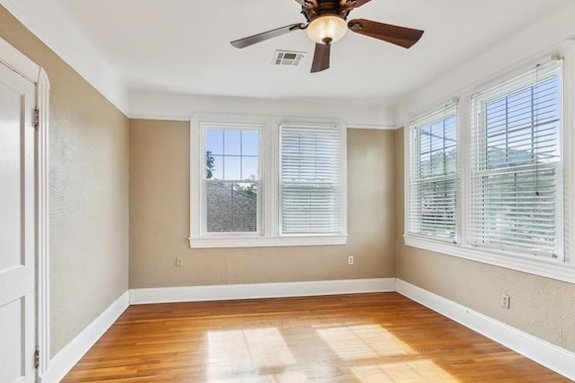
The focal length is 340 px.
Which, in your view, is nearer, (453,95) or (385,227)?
(453,95)

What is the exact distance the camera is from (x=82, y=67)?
277 centimetres

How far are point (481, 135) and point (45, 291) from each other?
3.73 meters

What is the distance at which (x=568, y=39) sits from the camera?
2397mm

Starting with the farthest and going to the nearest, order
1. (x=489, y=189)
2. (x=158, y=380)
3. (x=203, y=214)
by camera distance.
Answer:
(x=203, y=214), (x=489, y=189), (x=158, y=380)

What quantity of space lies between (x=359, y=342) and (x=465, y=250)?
1.42m

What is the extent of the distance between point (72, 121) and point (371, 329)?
3204 mm

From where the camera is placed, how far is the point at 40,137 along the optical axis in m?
2.12

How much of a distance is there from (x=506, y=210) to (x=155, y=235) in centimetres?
375

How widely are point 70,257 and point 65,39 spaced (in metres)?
1.63

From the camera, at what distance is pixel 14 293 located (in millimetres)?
1882

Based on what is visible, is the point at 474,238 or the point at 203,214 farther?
the point at 203,214

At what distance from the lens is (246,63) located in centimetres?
330

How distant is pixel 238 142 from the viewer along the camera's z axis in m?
4.41

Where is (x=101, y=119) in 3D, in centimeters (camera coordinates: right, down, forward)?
(-177, -69, 321)

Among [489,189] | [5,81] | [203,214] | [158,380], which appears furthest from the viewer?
[203,214]

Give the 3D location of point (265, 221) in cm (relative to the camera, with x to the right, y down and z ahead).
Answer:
(-28, 39, 439)

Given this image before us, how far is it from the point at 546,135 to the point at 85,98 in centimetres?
369

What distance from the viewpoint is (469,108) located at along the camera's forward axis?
3309 millimetres

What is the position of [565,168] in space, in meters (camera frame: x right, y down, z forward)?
(1.96, -0.16, 2.39)

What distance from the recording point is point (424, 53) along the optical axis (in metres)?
3.12

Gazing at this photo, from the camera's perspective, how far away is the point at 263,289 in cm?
437

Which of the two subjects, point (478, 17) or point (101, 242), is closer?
point (478, 17)
